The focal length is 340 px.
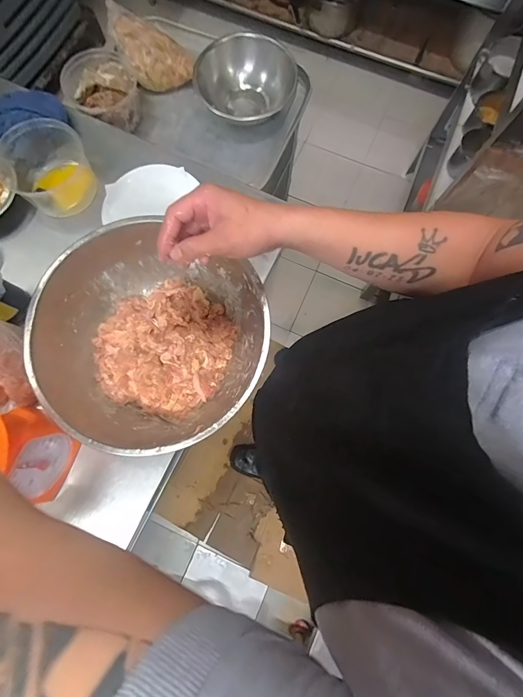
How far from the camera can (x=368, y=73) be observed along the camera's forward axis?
1.687m

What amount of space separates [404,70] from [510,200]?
134.0 centimetres

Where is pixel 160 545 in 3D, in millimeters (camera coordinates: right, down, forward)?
(-373, 717, 1254)

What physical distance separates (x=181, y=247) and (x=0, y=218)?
1.550 feet

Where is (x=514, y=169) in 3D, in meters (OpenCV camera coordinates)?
(0.491, -0.351, 0.675)

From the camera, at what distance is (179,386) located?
52.6 cm

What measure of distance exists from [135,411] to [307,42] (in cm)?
203.1

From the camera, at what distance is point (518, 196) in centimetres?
72.3

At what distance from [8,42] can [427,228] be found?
183.5cm

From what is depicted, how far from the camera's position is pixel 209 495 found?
4.337 ft

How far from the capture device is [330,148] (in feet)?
5.243

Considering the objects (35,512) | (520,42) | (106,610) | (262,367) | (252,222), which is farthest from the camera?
(520,42)

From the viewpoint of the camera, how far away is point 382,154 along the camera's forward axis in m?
1.567

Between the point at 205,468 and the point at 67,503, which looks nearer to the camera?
the point at 67,503

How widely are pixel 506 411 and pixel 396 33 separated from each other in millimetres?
2255

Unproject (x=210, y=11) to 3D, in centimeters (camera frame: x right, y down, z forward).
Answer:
(-26.3, -172.4, 169.9)

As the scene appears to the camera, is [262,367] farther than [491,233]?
Yes

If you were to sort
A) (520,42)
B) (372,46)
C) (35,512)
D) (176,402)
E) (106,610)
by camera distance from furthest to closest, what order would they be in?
1. (372,46)
2. (520,42)
3. (176,402)
4. (35,512)
5. (106,610)

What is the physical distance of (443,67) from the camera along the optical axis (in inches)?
61.00

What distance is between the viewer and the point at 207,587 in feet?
4.106

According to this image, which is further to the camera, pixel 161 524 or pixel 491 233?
pixel 161 524

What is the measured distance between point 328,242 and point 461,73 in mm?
1835

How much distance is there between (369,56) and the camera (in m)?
1.605
